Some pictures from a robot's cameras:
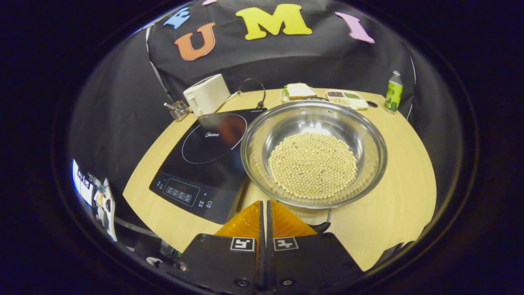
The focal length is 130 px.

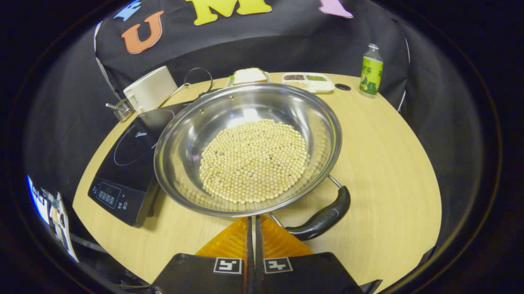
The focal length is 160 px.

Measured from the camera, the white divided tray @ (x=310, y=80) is 44.1 centimeters away.
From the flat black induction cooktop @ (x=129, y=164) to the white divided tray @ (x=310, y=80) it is 56.2 centimeters.
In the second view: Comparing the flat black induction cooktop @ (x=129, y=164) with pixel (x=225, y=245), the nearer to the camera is pixel (x=225, y=245).
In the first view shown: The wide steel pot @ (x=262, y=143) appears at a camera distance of 29.1 centimeters.
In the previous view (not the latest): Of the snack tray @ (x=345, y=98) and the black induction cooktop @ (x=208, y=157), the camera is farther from the snack tray.
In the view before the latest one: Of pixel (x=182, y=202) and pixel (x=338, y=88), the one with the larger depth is pixel (x=338, y=88).
